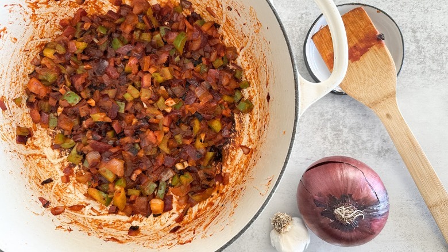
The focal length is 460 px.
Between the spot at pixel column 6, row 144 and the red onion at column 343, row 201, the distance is 33.2 cm.
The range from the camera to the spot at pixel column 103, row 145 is 45.3 cm.
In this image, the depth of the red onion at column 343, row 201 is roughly 42.6 cm.
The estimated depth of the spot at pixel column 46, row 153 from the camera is 47.1 cm.
